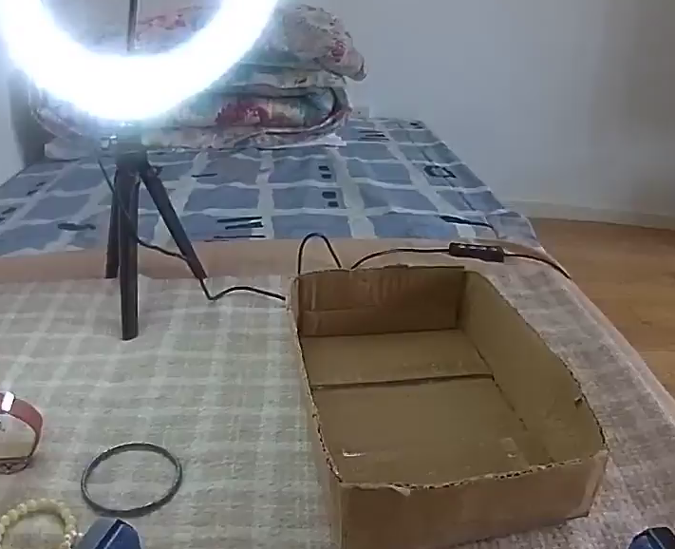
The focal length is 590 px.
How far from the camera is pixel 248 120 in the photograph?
127.6cm

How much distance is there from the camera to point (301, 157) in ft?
3.998

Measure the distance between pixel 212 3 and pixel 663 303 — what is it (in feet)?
4.981

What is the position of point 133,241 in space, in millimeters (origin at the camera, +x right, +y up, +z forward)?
(-199, 35, 548)

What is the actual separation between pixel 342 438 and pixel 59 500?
8.02 inches

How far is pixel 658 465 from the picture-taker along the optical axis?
36.6cm

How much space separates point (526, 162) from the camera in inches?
73.13

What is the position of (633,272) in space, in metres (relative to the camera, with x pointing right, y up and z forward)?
(0.861, 0.026, 1.558)

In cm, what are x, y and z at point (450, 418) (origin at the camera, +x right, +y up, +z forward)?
(8.4, -10.7, 42.2)

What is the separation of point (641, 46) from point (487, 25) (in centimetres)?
54.9

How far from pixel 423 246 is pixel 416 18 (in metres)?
1.184

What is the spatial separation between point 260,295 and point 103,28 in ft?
3.051

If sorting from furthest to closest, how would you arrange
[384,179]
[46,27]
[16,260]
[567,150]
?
1. [567,150]
2. [384,179]
3. [16,260]
4. [46,27]

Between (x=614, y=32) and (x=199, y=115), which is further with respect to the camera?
(x=614, y=32)

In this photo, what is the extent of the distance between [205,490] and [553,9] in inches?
70.66

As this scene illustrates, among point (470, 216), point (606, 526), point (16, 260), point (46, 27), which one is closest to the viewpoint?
point (606, 526)

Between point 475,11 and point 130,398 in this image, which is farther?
point 475,11

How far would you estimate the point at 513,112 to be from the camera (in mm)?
1783

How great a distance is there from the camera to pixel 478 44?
5.546 feet

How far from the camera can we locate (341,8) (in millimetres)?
1632

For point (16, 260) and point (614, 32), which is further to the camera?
point (614, 32)

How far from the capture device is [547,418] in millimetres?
389

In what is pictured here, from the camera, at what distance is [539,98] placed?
1764mm
